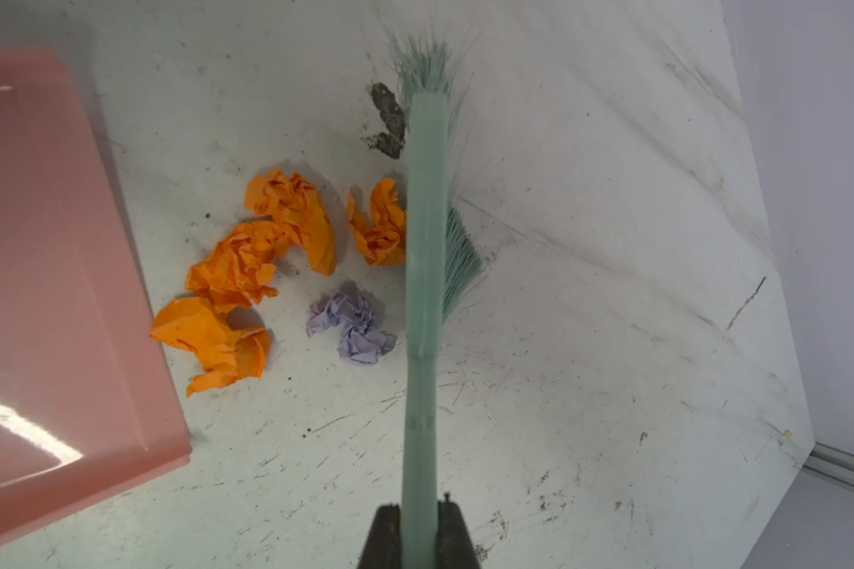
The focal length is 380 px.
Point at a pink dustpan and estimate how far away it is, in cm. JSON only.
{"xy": [27, 412], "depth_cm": 14.1}
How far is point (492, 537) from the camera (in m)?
0.257
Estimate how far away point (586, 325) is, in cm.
26.7
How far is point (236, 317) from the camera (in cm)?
17.0
